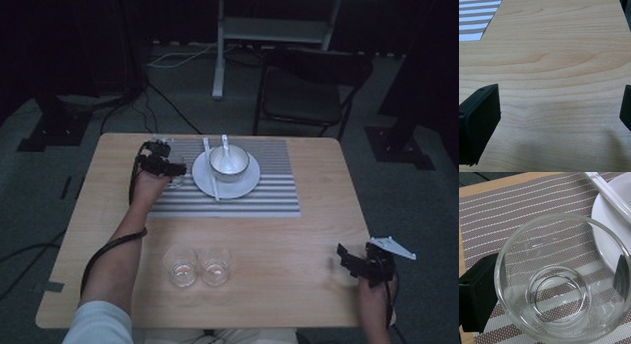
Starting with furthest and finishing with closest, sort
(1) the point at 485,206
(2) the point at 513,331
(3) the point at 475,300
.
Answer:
(1) the point at 485,206 → (2) the point at 513,331 → (3) the point at 475,300

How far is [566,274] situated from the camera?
0.533 ft

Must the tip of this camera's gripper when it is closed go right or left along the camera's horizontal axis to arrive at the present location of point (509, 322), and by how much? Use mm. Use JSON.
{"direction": "left", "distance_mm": 45}

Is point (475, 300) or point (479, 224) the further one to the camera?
point (479, 224)

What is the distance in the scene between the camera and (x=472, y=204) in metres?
0.215

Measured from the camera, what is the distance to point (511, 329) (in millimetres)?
148

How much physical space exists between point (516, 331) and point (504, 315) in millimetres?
20

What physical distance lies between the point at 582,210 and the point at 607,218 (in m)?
0.034

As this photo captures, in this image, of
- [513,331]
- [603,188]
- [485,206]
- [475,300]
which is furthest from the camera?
[485,206]

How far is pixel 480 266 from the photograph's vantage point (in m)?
0.084

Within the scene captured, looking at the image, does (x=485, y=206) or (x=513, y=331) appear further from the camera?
(x=485, y=206)

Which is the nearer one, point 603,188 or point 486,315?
point 486,315

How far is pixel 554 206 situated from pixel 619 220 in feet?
0.276

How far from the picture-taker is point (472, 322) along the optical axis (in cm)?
7.3

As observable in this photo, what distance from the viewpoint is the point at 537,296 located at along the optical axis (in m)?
0.155

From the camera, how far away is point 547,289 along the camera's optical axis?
0.159 meters

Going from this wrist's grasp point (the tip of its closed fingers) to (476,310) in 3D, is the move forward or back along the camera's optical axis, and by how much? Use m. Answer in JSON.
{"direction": "back", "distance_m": 0.042}

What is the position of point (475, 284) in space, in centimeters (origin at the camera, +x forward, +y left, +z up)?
(7.0, 3.1, -1.2)

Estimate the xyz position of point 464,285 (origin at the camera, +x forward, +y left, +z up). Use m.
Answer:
(0.067, 0.035, -0.012)

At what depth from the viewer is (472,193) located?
223 millimetres

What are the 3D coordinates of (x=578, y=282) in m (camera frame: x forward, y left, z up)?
(0.157, -0.034, -0.025)

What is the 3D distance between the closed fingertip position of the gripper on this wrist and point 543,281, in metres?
0.053

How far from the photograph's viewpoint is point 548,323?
0.136m

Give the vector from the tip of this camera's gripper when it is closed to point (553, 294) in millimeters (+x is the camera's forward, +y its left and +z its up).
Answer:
(43, 2, -29)

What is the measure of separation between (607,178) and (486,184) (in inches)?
6.98

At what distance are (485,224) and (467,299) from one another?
5.94 inches

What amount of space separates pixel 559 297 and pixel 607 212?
11.9cm
